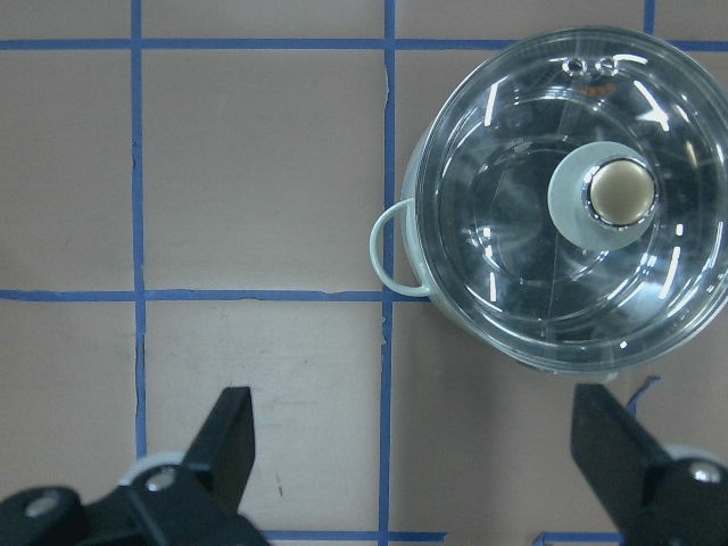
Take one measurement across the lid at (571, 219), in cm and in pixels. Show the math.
Real span ≈ 23.9 cm
Edge pixels: (571, 30), (571, 371)
Span in the image = 371 − 30 = 341 px
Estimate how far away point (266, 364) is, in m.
0.52
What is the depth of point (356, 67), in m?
0.50
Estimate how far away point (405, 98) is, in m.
0.50
